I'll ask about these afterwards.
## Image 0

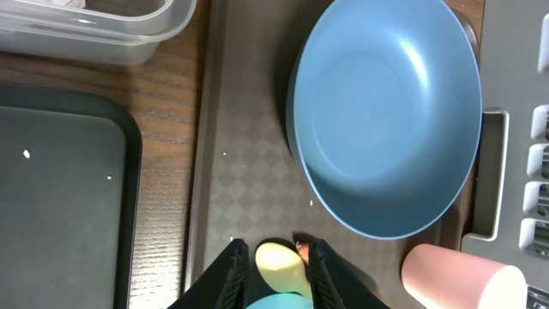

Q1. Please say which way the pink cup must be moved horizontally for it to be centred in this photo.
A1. Left.

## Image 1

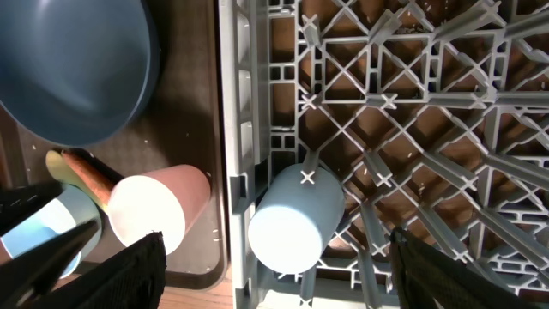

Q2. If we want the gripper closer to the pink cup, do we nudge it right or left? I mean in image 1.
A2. Left.

